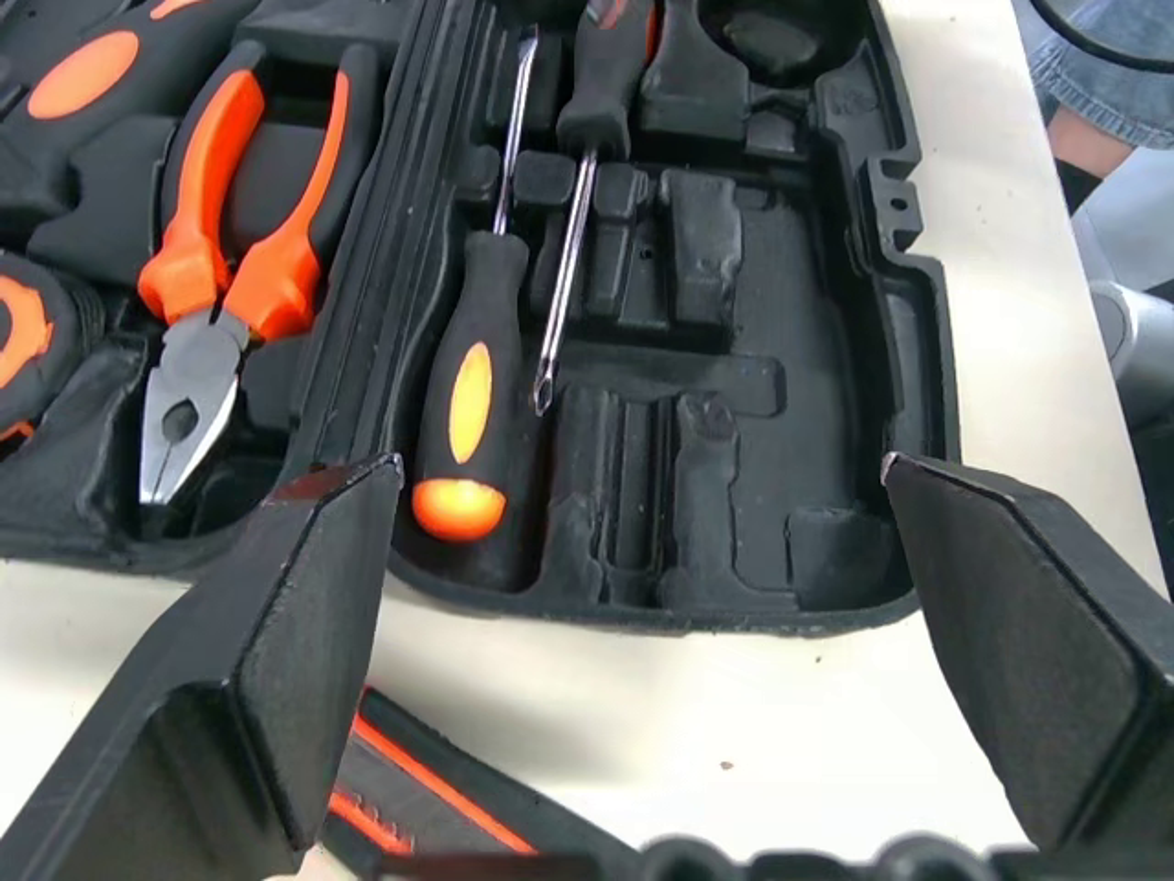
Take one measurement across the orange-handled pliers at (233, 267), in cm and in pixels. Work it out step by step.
True size ≈ 4.0 cm
Endpoints: (161, 242), (314, 295)
Apparent size = √((314 − 161)² + (295 − 242)²) = 162 px
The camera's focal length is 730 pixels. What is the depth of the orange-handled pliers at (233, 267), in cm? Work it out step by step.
Depth = focal length × true size / apparent size = 730 × 4.0 / 162 = 18.0 cm
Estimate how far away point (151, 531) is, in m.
0.153
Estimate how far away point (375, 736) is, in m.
0.150
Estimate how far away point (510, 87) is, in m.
0.229
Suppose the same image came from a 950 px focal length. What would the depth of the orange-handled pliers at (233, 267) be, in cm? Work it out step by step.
Depth = focal length × true size / apparent size = 950 × 4.0 / 162 = 23.5 cm
